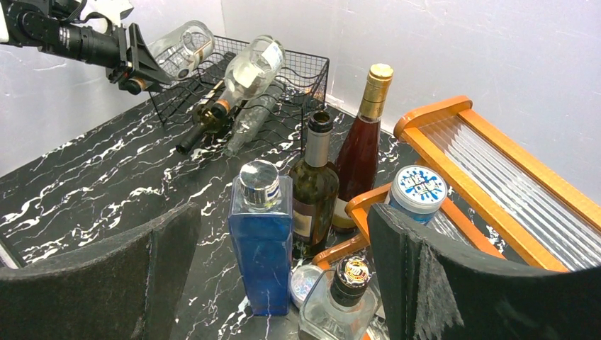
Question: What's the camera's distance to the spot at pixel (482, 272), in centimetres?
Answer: 6.3 centimetres.

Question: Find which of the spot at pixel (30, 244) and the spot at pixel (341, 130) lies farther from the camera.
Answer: The spot at pixel (341, 130).

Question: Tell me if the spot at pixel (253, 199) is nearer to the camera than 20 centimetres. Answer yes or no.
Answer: No.

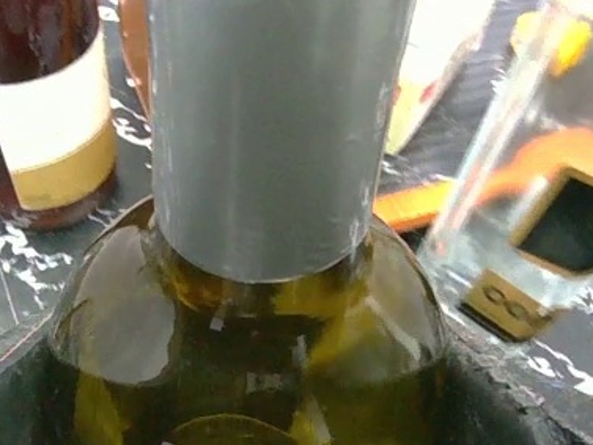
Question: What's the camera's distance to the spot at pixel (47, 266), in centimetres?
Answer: 33.4 centimetres.

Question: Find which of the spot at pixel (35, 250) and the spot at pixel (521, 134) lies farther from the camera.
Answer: The spot at pixel (35, 250).

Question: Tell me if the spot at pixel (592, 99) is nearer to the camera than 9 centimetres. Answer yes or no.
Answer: No.

